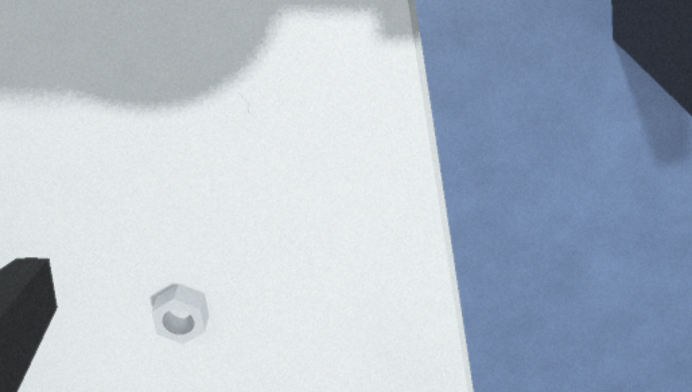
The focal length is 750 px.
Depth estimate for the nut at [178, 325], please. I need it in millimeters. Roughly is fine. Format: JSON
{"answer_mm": 249}

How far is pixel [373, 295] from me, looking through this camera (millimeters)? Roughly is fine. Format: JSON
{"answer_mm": 247}

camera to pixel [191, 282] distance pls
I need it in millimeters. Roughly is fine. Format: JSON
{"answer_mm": 246}

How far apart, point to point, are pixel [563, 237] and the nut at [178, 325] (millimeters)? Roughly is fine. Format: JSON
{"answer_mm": 835}

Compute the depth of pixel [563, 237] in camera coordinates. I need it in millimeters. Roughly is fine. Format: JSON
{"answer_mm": 1009}

